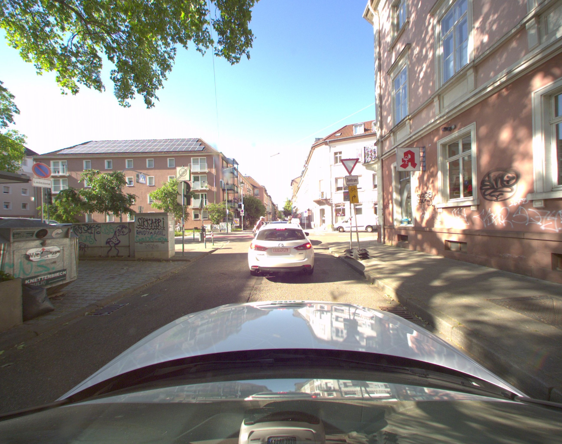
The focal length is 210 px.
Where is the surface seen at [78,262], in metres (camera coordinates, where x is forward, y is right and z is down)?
(4.89, -4.80, 0.96)

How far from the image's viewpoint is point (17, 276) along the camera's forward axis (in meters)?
3.31

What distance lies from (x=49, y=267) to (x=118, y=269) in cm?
302

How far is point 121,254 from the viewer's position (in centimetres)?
881

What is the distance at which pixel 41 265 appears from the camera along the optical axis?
4.01m

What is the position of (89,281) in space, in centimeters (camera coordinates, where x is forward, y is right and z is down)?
(560, -522, 159)

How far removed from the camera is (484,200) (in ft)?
17.1

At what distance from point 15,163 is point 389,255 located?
1054 inches

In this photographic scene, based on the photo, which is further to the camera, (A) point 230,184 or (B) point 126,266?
(A) point 230,184

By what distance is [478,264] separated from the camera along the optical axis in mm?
5314

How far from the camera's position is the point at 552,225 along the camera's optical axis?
392 cm

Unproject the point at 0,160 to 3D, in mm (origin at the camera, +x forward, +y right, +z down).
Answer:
(15125, -20448, -4272)

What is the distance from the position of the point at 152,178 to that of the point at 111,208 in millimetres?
22273

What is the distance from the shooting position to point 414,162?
7.39 metres

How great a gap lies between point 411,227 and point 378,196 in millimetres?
3160

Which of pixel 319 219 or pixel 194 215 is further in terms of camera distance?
pixel 194 215

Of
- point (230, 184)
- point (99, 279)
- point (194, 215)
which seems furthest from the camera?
point (230, 184)

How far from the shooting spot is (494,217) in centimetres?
498

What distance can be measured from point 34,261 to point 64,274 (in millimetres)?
733

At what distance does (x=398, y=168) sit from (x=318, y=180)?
2351 cm

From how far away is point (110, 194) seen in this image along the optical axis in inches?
581

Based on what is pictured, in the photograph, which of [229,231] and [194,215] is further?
[194,215]

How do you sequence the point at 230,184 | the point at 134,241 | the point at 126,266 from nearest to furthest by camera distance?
the point at 126,266
the point at 134,241
the point at 230,184
